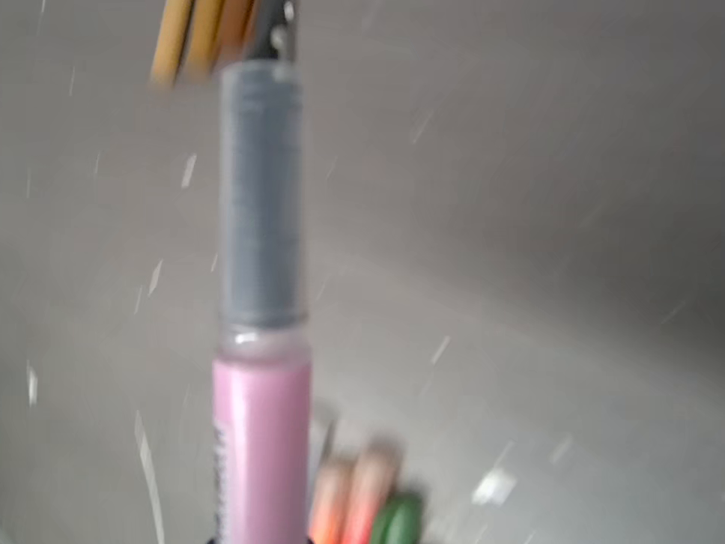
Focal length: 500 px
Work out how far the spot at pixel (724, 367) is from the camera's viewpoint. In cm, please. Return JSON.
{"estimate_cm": 18}
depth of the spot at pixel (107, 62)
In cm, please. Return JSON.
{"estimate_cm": 28}
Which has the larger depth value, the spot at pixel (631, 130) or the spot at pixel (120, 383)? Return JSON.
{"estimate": "spot at pixel (120, 383)"}
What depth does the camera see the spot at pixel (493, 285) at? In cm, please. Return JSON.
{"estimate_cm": 20}
